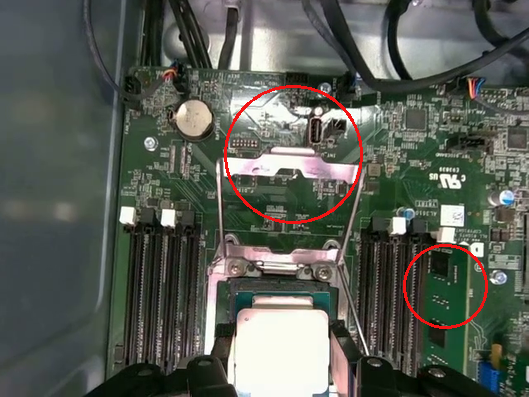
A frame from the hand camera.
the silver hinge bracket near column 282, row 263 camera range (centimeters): 17.1
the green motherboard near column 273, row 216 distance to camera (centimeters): 18.0
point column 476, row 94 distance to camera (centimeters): 16.5
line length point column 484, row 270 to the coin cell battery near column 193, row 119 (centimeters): 17.9
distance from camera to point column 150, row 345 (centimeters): 17.4
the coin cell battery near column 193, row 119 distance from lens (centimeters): 17.5
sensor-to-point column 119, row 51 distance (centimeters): 17.5
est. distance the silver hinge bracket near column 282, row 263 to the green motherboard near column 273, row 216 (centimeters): 2.6
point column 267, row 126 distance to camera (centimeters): 18.2
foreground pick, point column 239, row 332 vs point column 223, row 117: point column 239, row 332
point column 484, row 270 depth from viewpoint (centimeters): 17.9
